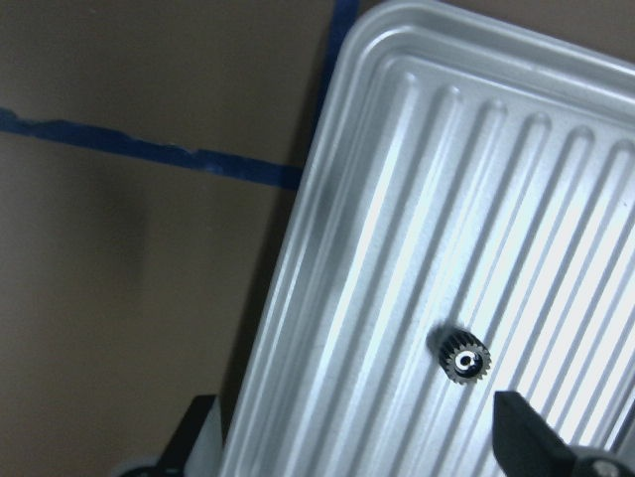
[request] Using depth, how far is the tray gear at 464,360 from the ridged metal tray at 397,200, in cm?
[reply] 8.0 cm
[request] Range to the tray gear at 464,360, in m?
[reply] 0.211 m
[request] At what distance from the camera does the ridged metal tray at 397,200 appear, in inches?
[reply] 8.0 in
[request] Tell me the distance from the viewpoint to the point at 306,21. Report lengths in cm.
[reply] 18.8 cm
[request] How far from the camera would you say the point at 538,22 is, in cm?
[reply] 18.8 cm
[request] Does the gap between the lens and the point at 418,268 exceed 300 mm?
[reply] No
